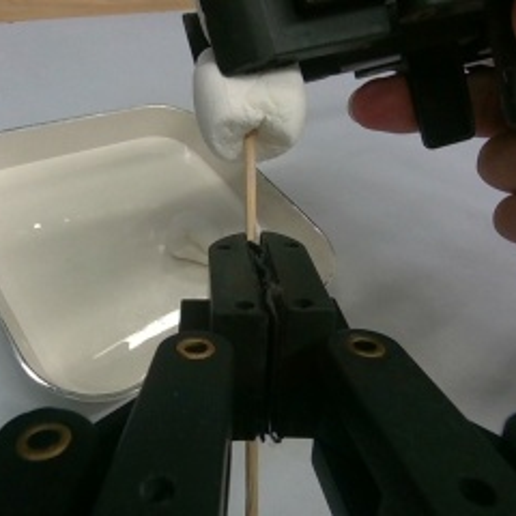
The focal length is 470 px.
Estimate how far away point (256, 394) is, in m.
0.08
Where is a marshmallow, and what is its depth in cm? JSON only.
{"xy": [248, 106], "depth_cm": 8.8}
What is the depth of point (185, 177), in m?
0.26
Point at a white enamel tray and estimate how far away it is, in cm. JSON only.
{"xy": [59, 284], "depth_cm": 19.7}
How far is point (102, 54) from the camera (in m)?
0.34
